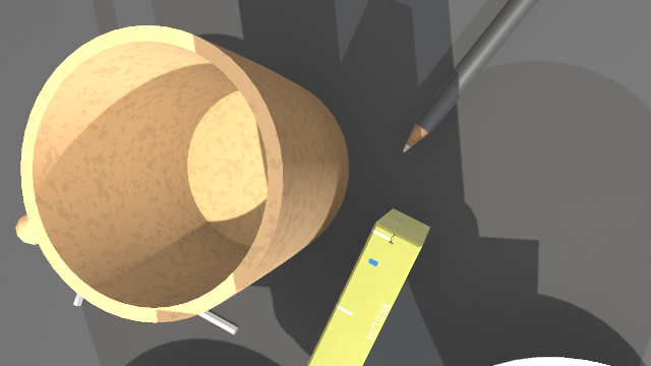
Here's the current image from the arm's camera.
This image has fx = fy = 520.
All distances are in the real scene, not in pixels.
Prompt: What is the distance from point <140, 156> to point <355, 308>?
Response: 9.8 cm

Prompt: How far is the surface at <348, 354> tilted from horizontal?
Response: 0°

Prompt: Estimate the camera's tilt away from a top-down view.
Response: 15°

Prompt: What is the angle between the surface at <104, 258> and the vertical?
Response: 0°

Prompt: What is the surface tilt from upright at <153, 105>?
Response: 1°

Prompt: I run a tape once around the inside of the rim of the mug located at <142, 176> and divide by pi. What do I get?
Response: 7.1 cm

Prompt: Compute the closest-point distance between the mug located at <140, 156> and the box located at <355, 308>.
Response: 1.8 cm

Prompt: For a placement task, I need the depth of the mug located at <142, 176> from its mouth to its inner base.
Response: 8.4 cm

